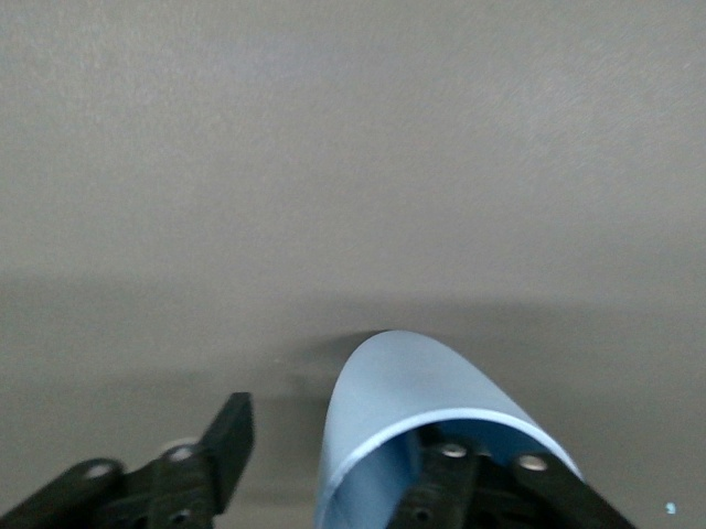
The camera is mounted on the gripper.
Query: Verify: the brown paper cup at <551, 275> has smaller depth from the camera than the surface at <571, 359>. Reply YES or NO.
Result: can't see any brown paper cup
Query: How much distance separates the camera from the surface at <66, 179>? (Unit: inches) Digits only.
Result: 7.4
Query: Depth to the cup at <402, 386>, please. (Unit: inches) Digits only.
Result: 5.5
